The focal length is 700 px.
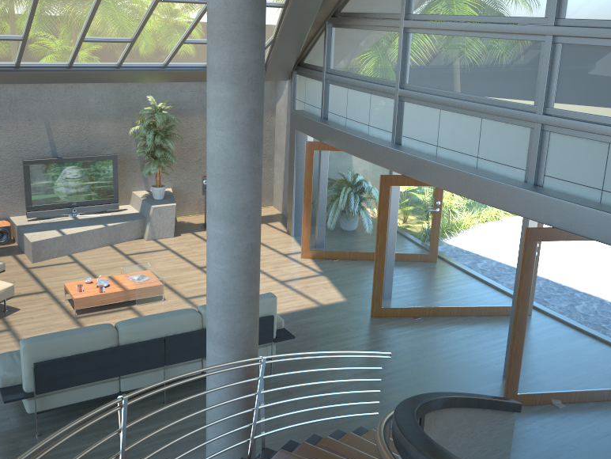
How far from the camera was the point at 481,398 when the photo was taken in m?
5.09

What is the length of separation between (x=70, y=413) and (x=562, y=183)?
5.45 m

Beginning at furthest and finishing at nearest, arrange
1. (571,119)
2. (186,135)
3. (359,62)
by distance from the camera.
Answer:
(186,135) > (359,62) > (571,119)

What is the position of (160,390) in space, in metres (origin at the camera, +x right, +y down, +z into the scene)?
(-0.76, 0.84, 3.70)

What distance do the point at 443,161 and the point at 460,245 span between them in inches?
59.3

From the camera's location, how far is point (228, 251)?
477 centimetres

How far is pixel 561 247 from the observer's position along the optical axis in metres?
7.02

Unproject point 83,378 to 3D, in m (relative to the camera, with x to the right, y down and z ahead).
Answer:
(-2.11, 1.42, 6.72)

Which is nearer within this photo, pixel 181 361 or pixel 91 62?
pixel 181 361

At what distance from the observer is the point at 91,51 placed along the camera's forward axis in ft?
34.4

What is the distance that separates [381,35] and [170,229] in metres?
5.20

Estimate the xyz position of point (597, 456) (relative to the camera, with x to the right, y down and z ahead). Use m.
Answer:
(2.77, 2.14, 6.67)

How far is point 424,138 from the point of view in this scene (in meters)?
8.97

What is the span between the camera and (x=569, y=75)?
22.6 feet

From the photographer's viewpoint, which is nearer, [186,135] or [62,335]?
[62,335]

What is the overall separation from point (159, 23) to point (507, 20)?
5062 mm

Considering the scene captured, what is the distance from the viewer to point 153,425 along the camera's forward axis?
6.89 metres

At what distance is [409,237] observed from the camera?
30.4ft

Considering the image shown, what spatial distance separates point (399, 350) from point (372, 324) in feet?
2.51

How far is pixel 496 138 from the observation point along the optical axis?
308 inches

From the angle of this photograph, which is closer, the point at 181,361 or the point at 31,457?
the point at 31,457

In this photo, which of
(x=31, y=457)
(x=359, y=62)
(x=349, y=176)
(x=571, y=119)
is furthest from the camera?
(x=349, y=176)

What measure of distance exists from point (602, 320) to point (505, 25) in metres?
3.27
